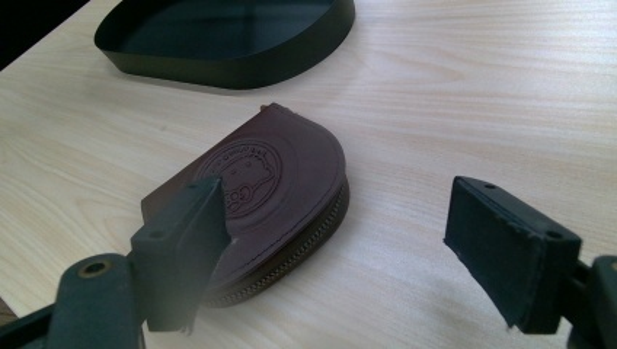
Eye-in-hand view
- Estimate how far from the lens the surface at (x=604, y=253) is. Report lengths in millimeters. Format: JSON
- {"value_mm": 123}
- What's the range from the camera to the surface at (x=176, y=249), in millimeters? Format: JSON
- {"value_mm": 65}
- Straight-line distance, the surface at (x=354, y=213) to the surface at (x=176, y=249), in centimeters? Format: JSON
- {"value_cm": 11.2}
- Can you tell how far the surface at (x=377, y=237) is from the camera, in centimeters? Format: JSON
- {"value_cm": 15.4}
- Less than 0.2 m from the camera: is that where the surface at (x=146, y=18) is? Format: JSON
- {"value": false}
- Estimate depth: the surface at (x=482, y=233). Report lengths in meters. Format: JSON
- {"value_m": 0.079}
